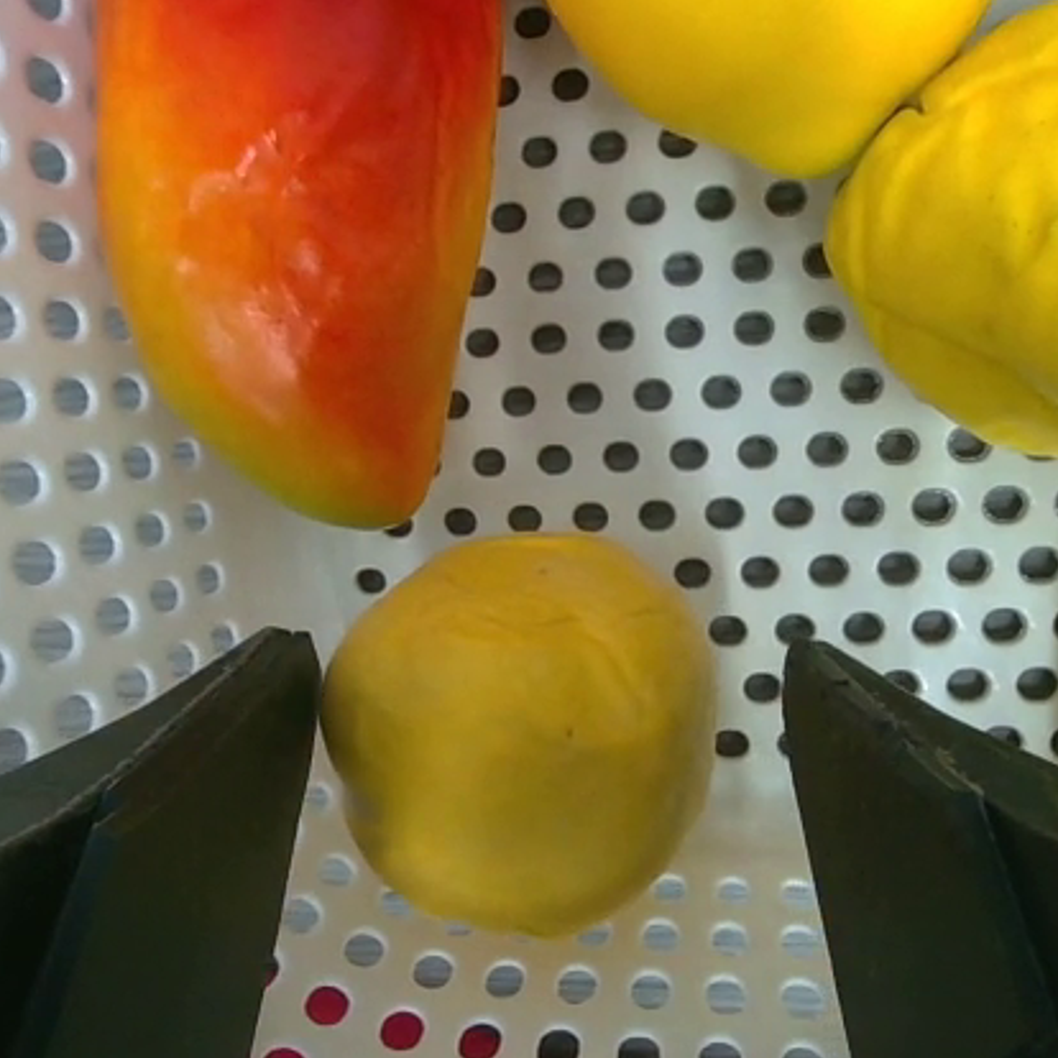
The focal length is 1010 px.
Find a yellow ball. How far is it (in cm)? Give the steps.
Location: (520, 732)
Opposite edges: (518, 535), (518, 931)
Apparent span = 931 − 535 = 396 px
True span ≈ 5.6 cm
Depth = focal length × true span ÷ apparent span = 1010 × 5.6 ÷ 396 = 14.3 cm
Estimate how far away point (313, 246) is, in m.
0.132
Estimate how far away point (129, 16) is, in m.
0.128
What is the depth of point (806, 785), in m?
0.135
